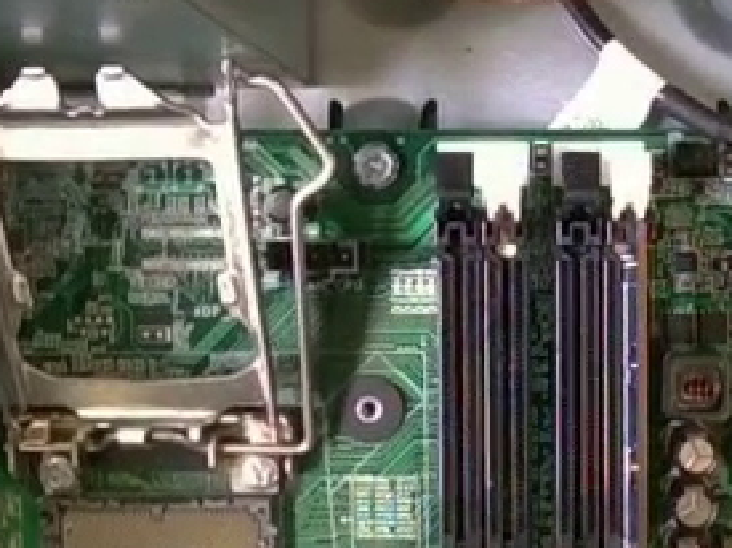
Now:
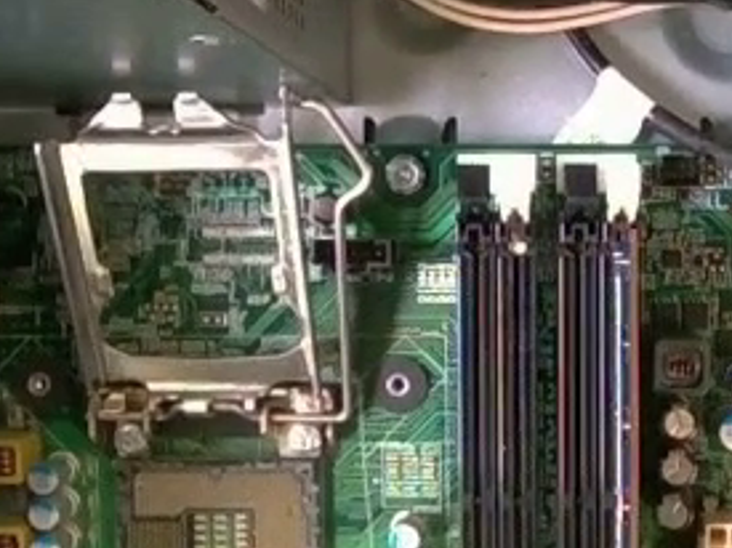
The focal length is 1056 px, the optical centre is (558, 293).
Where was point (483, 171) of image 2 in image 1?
[465, 160]
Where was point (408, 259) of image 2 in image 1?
[380, 264]
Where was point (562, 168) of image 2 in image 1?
[560, 158]
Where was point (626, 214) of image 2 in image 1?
[634, 210]
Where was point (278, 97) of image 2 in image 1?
[222, 72]
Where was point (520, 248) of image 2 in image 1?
[510, 251]
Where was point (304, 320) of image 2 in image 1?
[257, 335]
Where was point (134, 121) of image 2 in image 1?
[49, 100]
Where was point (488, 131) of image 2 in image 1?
[473, 116]
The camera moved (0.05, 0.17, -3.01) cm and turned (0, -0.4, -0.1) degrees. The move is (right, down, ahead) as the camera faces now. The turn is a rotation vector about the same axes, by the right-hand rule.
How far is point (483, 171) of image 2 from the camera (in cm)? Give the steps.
Same point in image 1: (465, 160)
Lens distortion: small
With the camera's turn undone = (465, 160) rotated by (0, 0.4, 0.1) degrees = (473, 160)
Shift in y = 160 − 171 = -11 px
Pixels from centre = 160 − 293 = -133 px
Depth = (focal length × move down − pixels from centre × move ahead) ÷ shift = (1056 × 0.17 − (-133) × (-3.01)) ÷ (-11) = (179.52 − 400.33) ÷ (-11) = -220.81 ÷ (-11) = 20.1 cm
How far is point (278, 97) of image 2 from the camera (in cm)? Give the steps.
Same point in image 1: (222, 72)
Lens distortion: small
With the camera's turn undone = (222, 72) rotated by (0, 0.4, 0.1) degrees = (230, 72)
Shift in x = 230 − 278 = -48 px
Pixels from centre = 230 − 558 = -328 px
Depth = (focal length × move right − pixels from centre × move ahead) ÷ shift = (1056 × 0.05 − (-328) × (-3.01)) ÷ (-48) = (52.8 − 987.28) ÷ (-48) = -934.48 ÷ (-48) = 19.5 cm
